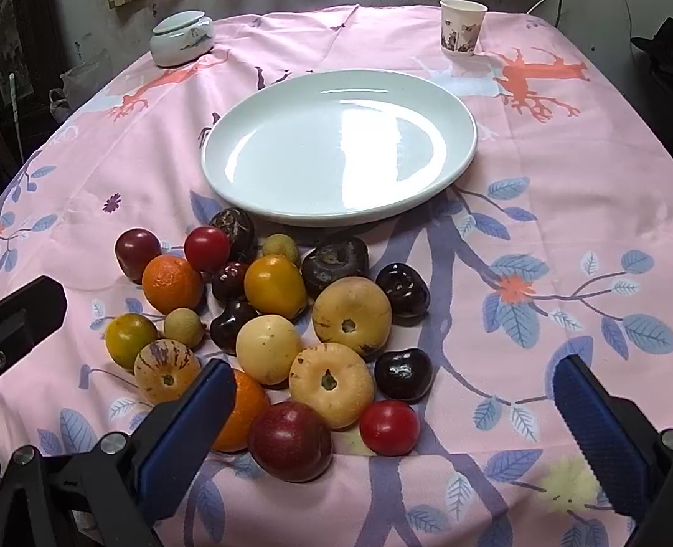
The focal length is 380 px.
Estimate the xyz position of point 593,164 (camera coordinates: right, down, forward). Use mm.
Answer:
(248, -105, 301)

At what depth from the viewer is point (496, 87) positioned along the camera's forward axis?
40.8 cm

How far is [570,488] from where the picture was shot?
14.1 centimetres

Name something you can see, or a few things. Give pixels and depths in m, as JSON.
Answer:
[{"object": "red plum", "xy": [290, 440], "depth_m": 0.159}, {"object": "small red fruit", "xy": [391, 427], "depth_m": 0.174}, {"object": "plate", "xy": [338, 143], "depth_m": 0.359}]

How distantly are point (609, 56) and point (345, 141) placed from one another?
1.26m

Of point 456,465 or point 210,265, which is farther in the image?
point 210,265

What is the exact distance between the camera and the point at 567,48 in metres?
0.49

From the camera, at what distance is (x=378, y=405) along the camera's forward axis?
0.603ft

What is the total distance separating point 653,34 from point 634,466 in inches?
61.00

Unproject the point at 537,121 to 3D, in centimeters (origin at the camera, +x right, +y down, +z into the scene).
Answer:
(22.0, -16.9, 36.0)

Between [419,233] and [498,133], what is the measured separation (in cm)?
17.3

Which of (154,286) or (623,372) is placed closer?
(623,372)

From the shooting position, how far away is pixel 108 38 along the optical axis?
3.887ft

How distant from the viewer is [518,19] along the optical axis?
0.59 metres

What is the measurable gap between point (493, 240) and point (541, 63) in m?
0.38

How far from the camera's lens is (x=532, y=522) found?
0.451 feet

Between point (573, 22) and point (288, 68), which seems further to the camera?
point (573, 22)

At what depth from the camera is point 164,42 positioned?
1.888 ft
